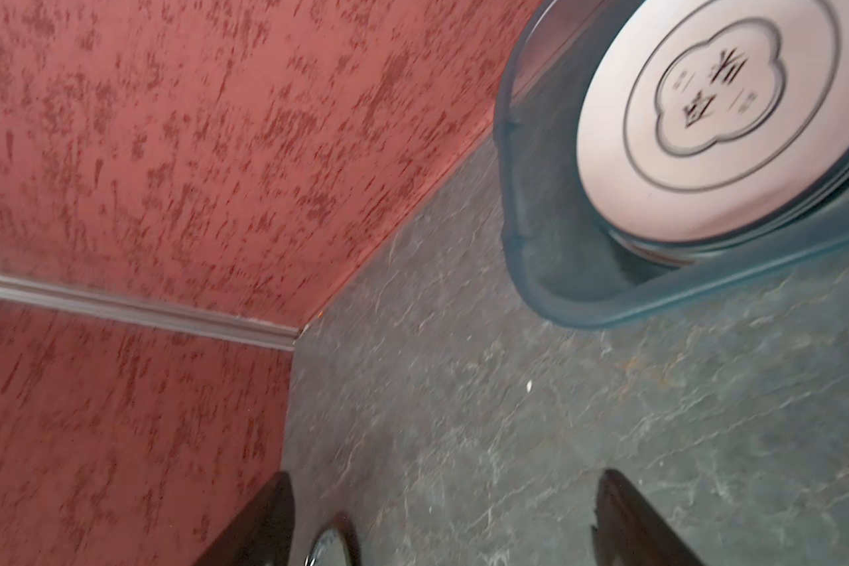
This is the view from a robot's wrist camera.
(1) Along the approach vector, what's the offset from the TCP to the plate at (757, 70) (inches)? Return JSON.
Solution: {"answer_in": 7.9}
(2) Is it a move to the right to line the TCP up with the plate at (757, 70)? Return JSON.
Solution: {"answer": true}
